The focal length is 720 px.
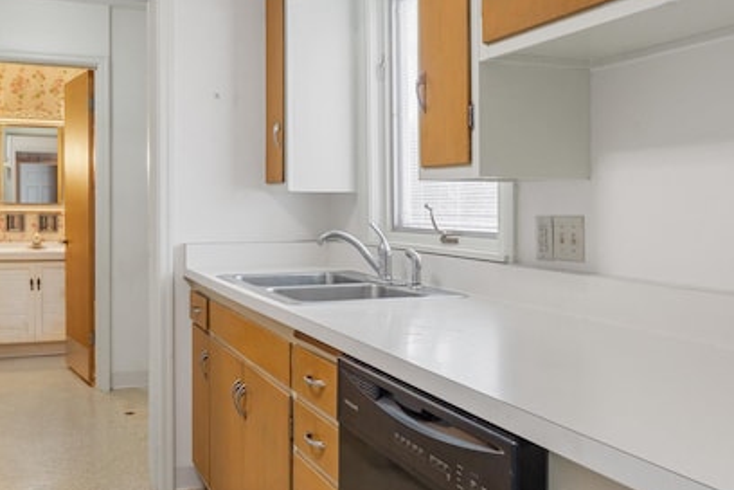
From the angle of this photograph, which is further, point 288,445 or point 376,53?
point 376,53

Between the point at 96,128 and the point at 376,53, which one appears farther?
the point at 96,128

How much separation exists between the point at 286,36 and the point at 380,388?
1.83 metres

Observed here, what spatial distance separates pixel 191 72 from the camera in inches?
115

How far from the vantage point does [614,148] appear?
168cm

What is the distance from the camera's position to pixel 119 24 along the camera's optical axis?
14.2 ft

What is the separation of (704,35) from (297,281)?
172 cm

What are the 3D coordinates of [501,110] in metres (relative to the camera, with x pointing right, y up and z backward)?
(0.30, 0.30, -1.64)

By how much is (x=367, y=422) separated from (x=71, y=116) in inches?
160

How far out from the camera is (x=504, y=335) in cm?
150

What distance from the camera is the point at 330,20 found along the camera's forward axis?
2.87 metres

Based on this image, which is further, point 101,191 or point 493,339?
point 101,191

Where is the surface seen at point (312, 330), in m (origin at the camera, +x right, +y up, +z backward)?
(-0.13, -0.19, -1.64)

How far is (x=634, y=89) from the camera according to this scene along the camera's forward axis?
5.30ft

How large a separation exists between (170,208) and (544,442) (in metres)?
2.25

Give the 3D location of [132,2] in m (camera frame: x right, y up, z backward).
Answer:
(-1.02, 1.05, -2.98)

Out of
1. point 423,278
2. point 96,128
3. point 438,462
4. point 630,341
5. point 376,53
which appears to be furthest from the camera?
point 96,128

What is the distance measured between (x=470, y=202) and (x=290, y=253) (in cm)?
99

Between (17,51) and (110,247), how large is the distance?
132 centimetres

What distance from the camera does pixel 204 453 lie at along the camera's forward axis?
9.02 ft

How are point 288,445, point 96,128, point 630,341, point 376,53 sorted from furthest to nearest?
1. point 96,128
2. point 376,53
3. point 288,445
4. point 630,341

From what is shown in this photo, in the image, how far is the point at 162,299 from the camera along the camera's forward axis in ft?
9.59

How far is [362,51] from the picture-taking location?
112 inches
